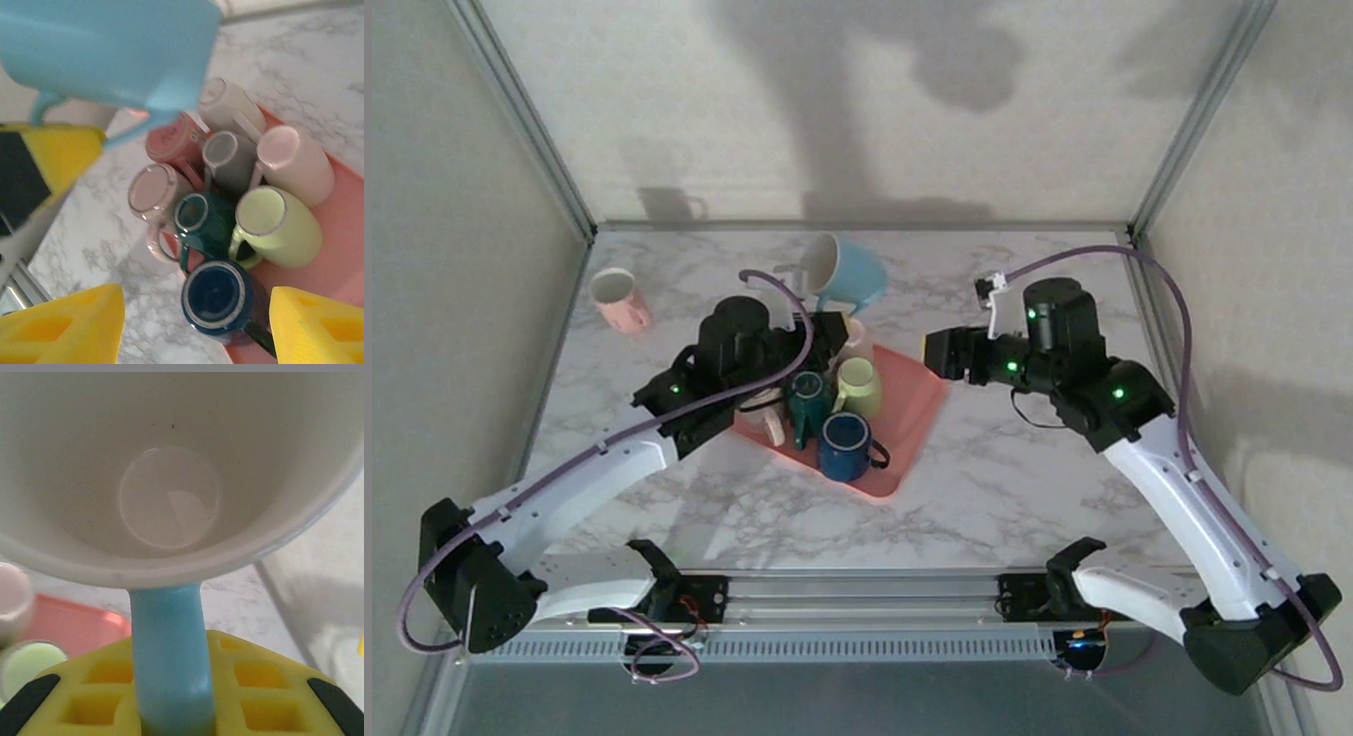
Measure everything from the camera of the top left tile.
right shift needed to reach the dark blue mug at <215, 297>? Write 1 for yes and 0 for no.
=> 1
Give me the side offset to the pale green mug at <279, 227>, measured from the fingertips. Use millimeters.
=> right 81 mm
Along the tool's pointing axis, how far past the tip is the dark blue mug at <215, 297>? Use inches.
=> 6.7 in
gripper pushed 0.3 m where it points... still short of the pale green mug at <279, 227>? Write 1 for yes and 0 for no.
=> 0
